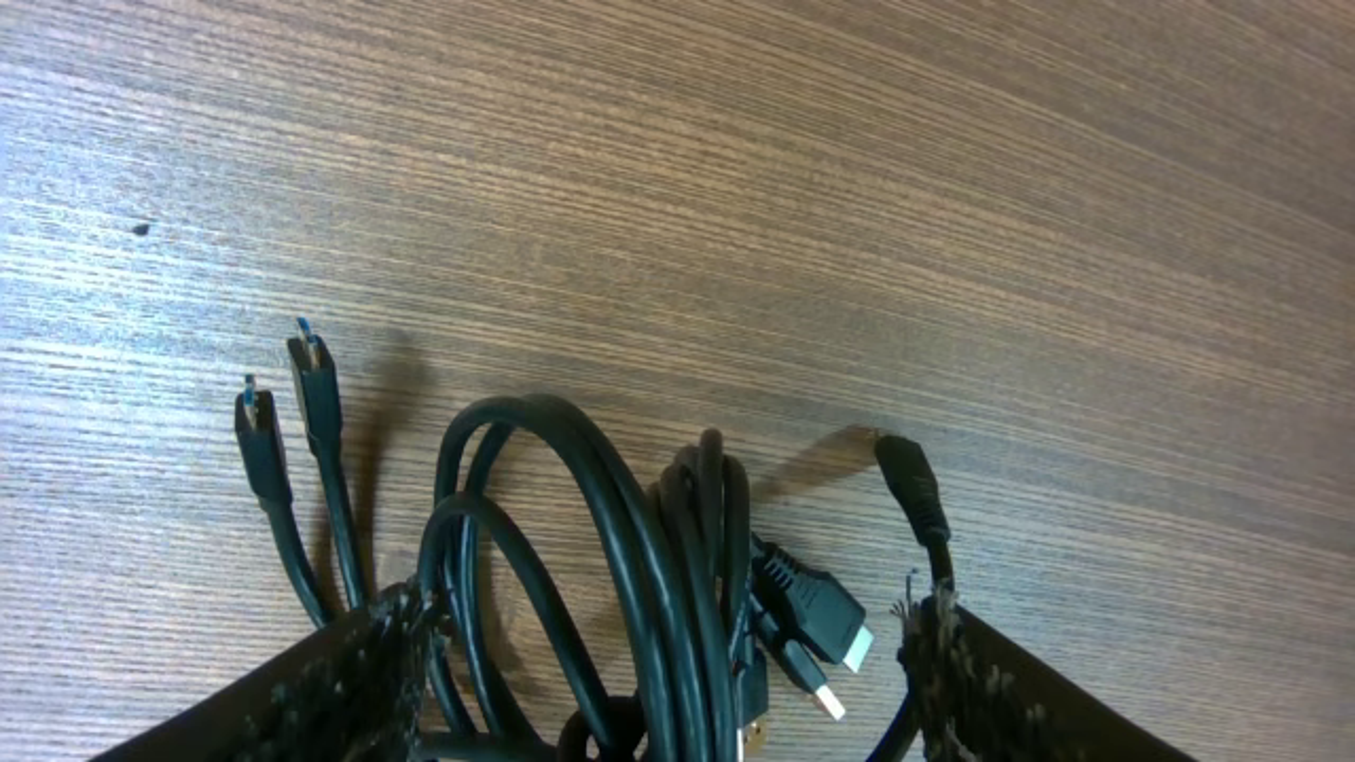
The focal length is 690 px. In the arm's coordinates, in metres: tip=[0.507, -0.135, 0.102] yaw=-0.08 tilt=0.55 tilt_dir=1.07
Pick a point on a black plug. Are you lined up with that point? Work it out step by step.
Black plug: at (811, 604)
Where the gripper would land: (638, 583)
Offset right in the picture ≈ 0.070 m
Offset up in the picture ≈ -0.029 m
Picture right, in the arm's axes = (cos(yaw), sin(yaw)) = (cos(-0.08), sin(-0.08)) = (0.997, -0.080)
Picture up, in the arm's axes = (-sin(yaw), cos(yaw)) = (0.080, 0.997)
Move = offset right * picture right + offset up * picture up = 0.070 * (0.997, -0.080) + (-0.029) * (0.080, 0.997) = (0.067, -0.035) m
New position = tip + move = (0.507, -0.135) + (0.067, -0.035) = (0.574, -0.170) m
Distance to move = sqrt(0.067^2 + (-0.035)^2) = 0.076 m
Lined up (within 0.02 m)? 0.076 >= 0.02, so no
